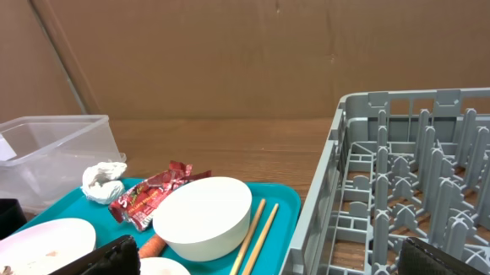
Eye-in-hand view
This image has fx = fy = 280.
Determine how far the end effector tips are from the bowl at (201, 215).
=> 253 mm
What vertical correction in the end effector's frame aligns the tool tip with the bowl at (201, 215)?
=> down 138 mm
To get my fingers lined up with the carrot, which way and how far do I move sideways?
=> left 139 mm
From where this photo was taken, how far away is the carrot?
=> 320 mm
